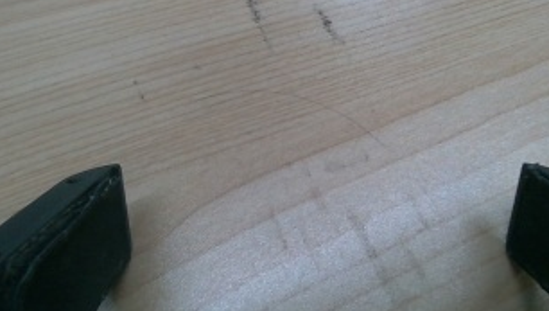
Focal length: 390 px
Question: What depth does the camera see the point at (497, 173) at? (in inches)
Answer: 4.1

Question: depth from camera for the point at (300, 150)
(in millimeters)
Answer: 107

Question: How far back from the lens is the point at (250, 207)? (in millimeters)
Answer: 100

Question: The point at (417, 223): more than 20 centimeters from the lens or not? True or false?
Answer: false

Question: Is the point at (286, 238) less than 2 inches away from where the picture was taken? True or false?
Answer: false

